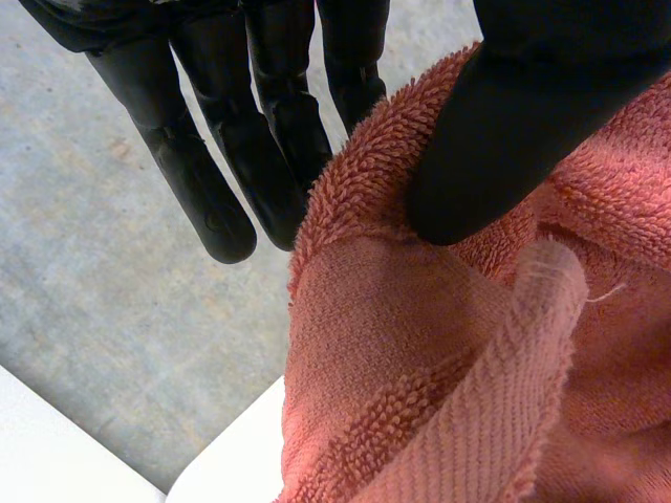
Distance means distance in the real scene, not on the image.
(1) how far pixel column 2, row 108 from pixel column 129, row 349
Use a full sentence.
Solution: The real-world distance between pixel column 2, row 108 and pixel column 129, row 349 is approximately 36.4 cm.
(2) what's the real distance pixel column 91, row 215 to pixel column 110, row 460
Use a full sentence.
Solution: The estimated distance from pixel column 110, row 460 to pixel column 91, row 215 is 35.4 cm.
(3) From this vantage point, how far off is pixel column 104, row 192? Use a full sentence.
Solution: Pixel column 104, row 192 sits 57.5 cm from the camera.
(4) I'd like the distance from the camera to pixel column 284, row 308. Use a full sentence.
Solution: Relative to the camera, pixel column 284, row 308 sits at a depth of 65.8 cm.
